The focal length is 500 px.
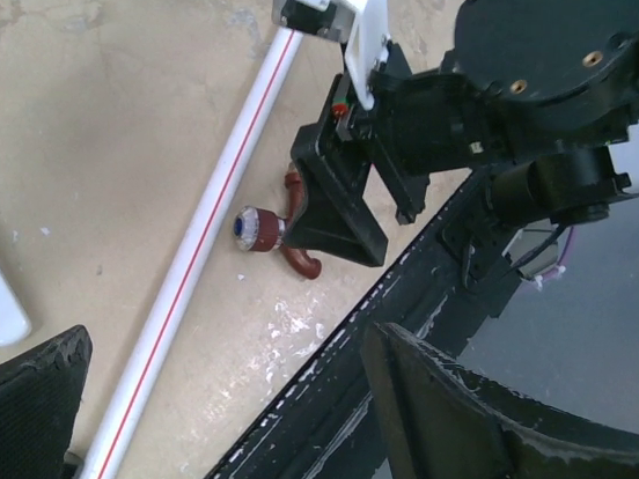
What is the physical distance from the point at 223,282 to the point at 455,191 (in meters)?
0.289

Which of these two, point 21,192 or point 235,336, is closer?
point 21,192

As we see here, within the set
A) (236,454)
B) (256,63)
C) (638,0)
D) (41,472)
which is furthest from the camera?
(256,63)

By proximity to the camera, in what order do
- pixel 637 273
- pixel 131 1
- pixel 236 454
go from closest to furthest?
pixel 236 454 < pixel 131 1 < pixel 637 273

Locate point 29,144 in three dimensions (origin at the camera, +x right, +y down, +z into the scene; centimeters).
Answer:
(-23.1, -7.6, 37.3)

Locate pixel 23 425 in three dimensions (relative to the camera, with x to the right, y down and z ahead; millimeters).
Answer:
(-60, 38, 94)

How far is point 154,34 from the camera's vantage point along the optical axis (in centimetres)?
44.2

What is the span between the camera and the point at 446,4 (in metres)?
0.627

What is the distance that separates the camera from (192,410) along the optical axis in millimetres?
393

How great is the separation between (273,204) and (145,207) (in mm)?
119

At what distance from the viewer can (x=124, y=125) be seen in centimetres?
41.2

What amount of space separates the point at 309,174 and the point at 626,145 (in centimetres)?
31.4

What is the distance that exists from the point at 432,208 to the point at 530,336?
0.180 m

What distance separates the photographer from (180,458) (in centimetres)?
38.1

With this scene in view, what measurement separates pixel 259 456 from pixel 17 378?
351 millimetres

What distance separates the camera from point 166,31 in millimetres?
447

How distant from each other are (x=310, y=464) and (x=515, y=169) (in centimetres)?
36.1

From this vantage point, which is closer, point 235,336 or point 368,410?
point 235,336

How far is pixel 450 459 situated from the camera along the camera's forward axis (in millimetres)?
95

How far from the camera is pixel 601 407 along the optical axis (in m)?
0.602

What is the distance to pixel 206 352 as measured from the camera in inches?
16.05

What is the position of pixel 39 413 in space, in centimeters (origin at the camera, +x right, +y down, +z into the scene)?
(-6.1, 3.8, 10.1)

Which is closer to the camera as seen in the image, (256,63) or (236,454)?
(236,454)
